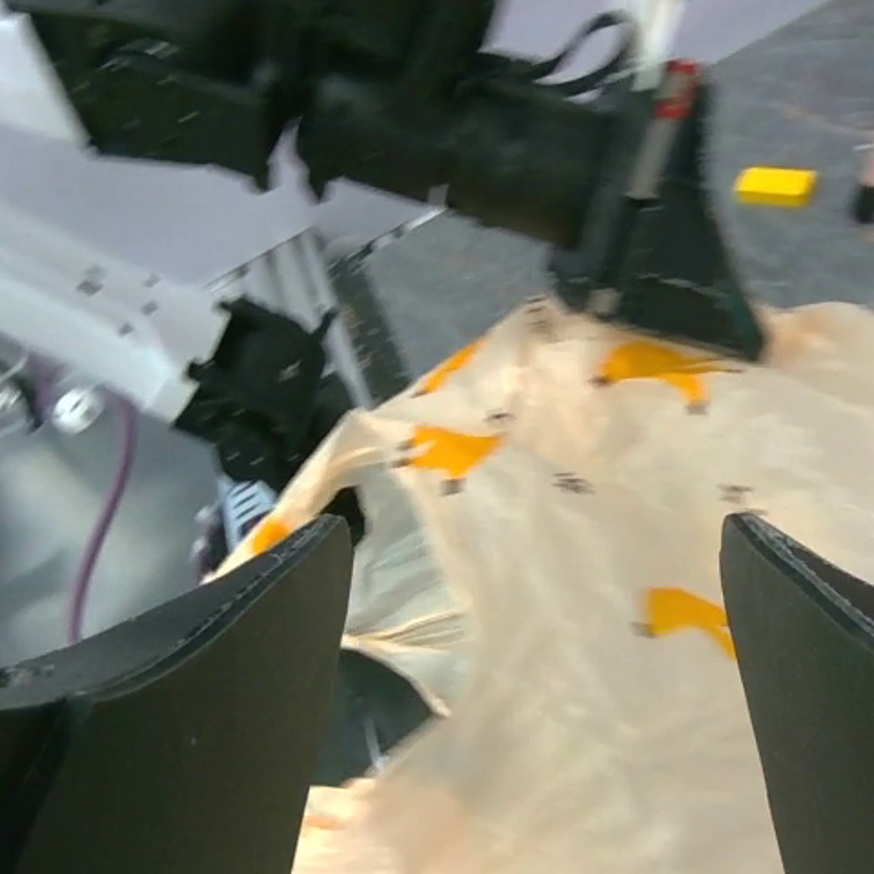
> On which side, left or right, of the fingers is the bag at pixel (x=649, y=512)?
right
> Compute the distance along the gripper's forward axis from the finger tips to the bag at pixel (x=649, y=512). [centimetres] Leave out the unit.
7.0
